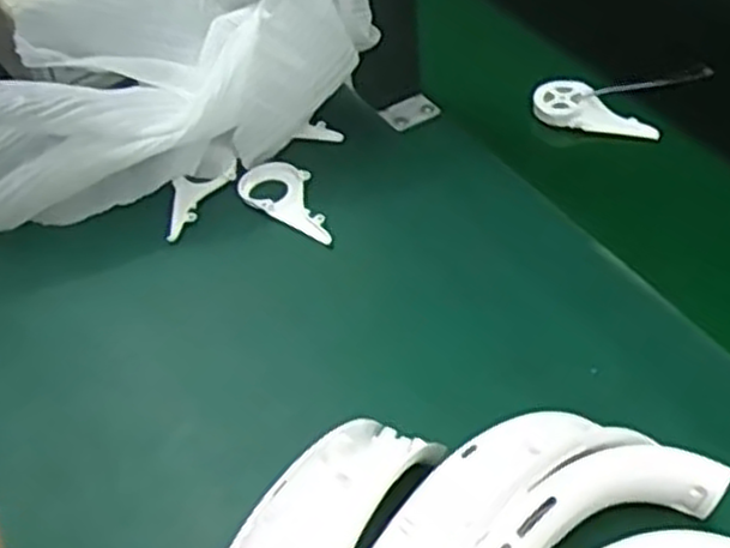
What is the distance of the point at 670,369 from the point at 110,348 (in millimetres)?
332

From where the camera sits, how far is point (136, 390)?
0.532 meters

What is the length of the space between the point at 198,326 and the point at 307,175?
0.485ft

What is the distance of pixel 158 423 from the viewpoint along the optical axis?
508 mm

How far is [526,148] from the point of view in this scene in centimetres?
67.2

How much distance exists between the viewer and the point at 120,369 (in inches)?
21.45

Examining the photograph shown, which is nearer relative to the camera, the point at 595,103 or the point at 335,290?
the point at 335,290

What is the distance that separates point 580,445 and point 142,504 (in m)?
0.230

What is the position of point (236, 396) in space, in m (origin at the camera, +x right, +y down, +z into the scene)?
(-0.074, 0.070, 0.521)

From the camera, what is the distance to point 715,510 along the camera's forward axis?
16.70 inches

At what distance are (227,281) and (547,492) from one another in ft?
0.870

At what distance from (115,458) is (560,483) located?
0.803ft

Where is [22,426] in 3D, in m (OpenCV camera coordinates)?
(-0.205, 0.091, 0.538)

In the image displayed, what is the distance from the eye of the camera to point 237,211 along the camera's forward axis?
24.78 inches

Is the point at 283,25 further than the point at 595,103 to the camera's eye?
No

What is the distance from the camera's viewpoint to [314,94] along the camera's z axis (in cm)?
63.0

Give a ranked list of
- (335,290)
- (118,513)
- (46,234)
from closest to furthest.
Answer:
(118,513) < (335,290) < (46,234)

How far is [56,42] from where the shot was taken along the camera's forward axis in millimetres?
645

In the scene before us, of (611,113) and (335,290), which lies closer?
(335,290)

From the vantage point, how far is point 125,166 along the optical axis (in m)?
0.605

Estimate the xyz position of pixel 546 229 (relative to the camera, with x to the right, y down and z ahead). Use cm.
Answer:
(12.1, -3.0, 59.8)

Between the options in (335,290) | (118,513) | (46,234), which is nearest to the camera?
(118,513)

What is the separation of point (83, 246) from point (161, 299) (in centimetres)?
8.6
